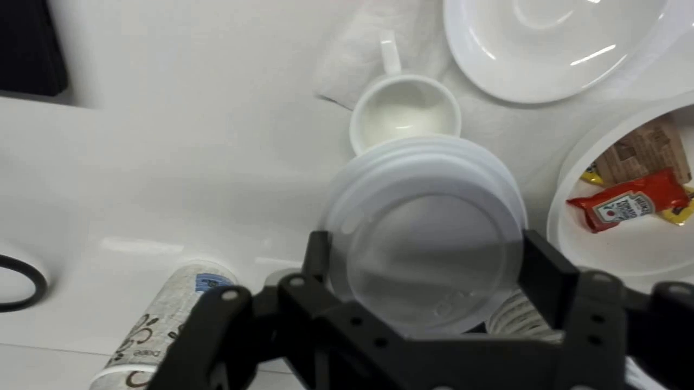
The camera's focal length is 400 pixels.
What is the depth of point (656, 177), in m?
0.264
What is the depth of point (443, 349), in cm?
9.1
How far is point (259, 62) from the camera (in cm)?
25.4
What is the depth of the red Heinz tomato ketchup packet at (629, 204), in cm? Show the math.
Actual size ≈ 2.6 cm
Edge pixels: (622, 183), (633, 217)
Apparent size = sqrt((633 - 622)^2 + (217 - 183)^2) = 36 px
Depth = focal length * actual size / apparent size = 400 * 2.6 / 36 = 28.9 cm
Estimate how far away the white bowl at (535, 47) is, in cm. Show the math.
Actual size ≈ 10.6 cm
Edge pixels: (451, 51), (634, 51)
Apparent size = 634 - 451 = 183 px
Depth = focal length * actual size / apparent size = 400 * 10.6 / 183 = 23.2 cm
